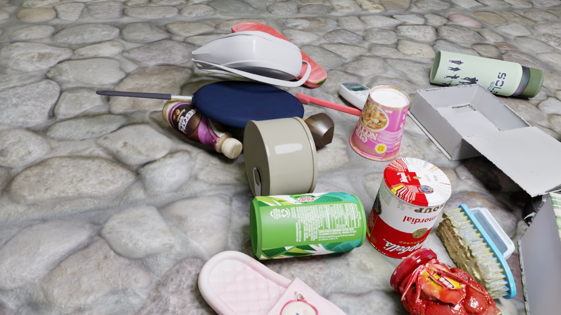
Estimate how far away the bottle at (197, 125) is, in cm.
70.3
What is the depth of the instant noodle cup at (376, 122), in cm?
72.1
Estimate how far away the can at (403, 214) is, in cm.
55.9
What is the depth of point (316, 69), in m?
0.894
